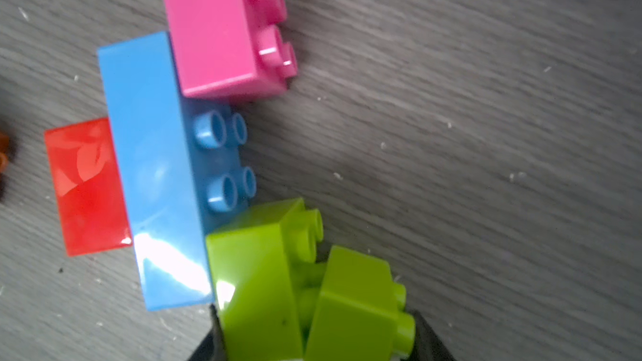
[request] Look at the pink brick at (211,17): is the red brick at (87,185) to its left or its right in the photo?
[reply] Left
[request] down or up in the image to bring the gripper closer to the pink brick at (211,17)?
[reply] Up
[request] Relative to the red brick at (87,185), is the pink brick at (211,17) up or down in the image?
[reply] Up
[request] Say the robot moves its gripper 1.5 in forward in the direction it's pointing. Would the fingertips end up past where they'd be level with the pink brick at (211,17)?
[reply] Yes
